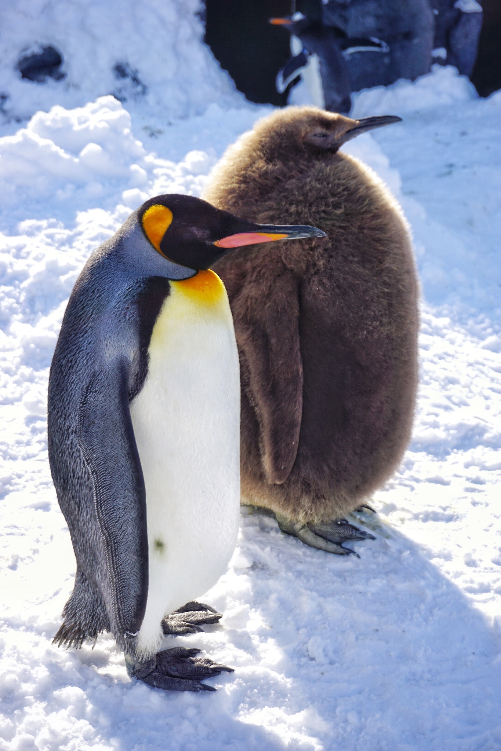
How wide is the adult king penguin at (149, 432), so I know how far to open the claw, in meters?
I'd estimate 0.28 m.
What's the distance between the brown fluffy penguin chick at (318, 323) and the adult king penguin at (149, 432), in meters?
Estimated: 0.41 m.
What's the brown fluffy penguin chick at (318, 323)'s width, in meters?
I'd put it at 0.32 m.
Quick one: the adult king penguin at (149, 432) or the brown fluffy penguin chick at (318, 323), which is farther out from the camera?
I think the brown fluffy penguin chick.
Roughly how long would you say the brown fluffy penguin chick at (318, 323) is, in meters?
I'd say 0.80 m.
